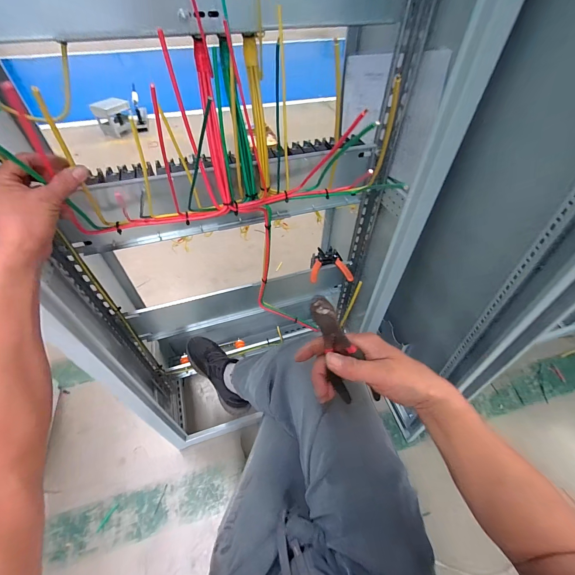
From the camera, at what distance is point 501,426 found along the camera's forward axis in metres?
1.21

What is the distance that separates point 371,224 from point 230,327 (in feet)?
2.49

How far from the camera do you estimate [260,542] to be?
42.8 cm

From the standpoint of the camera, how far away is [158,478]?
100.9cm

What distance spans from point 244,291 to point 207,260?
0.46 metres

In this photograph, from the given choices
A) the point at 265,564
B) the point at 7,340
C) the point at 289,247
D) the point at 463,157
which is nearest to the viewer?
the point at 7,340

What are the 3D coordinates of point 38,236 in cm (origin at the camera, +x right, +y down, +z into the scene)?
(-28.9, -6.0, 34.0)

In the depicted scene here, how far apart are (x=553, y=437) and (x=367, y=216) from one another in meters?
1.32

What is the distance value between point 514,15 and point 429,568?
69.2 cm

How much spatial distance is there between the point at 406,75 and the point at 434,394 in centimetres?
52.8

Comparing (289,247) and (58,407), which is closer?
(58,407)

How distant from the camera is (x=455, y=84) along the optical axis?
0.40 meters

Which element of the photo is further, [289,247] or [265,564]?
[289,247]

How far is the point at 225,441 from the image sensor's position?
107.8cm

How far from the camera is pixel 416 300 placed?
0.82m

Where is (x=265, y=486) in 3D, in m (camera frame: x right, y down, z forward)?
(-0.035, 0.322, 0.472)

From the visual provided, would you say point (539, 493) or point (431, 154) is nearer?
point (539, 493)

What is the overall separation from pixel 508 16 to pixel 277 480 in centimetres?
70.8

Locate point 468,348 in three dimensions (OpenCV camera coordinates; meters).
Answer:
(0.392, 0.132, 0.631)

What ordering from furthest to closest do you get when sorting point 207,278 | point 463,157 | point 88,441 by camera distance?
1. point 207,278
2. point 88,441
3. point 463,157

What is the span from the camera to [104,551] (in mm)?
890

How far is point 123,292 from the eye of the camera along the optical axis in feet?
2.94

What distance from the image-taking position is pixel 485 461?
0.33m
